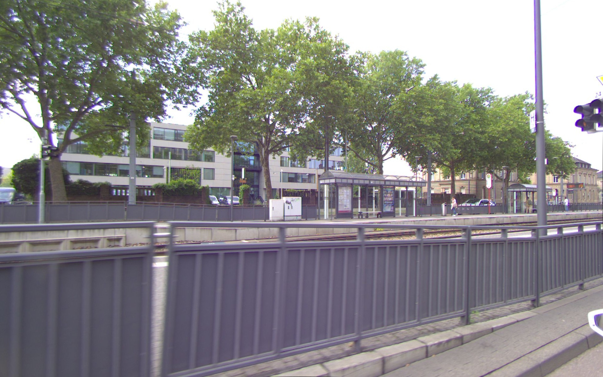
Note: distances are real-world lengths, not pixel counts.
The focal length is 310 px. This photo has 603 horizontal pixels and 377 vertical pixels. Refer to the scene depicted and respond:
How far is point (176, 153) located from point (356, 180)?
6090 centimetres

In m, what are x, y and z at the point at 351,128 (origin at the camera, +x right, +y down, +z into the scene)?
(4.91, -6.20, 32.09)

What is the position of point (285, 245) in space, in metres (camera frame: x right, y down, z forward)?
(-0.66, 1.91, 11.19)

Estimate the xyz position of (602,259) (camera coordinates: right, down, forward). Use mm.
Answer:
(5012, 1106, 5183)

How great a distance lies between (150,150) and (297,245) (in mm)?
60330

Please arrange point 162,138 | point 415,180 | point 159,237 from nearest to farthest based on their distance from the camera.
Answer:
point 159,237 < point 415,180 < point 162,138

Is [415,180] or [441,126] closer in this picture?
[415,180]

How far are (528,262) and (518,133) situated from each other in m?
40.7

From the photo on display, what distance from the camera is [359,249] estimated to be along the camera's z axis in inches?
290

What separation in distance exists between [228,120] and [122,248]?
17.8 m

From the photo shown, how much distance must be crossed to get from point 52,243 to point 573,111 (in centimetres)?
1437

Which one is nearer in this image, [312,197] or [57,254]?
[57,254]

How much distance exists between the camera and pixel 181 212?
52.3 feet

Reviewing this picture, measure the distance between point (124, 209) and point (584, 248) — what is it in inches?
636

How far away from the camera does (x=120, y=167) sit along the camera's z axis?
59919 mm

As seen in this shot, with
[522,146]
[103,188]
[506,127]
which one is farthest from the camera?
[522,146]

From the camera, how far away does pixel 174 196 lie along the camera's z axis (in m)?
32.8

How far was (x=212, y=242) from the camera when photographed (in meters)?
11.0

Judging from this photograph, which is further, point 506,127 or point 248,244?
point 506,127

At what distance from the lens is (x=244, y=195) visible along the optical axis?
120ft

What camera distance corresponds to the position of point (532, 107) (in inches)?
173

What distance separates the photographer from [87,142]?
28.3 meters

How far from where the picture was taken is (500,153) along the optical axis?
40603 mm
